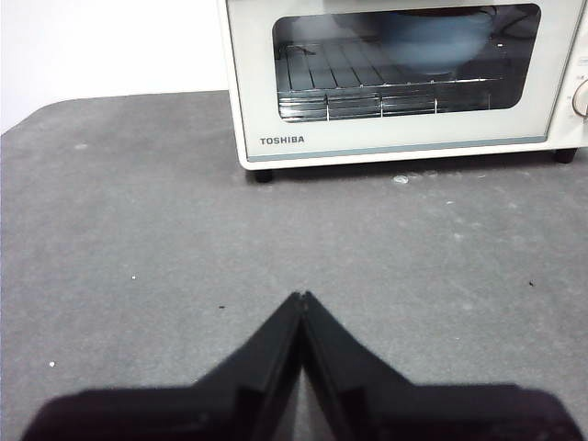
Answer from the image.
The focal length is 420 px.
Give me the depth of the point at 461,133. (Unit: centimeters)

40.0cm

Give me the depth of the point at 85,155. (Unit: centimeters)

50.6cm

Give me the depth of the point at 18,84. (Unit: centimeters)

67.5cm

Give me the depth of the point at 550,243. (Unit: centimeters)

33.5cm

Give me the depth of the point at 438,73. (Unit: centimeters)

36.8cm

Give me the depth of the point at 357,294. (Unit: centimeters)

29.5cm

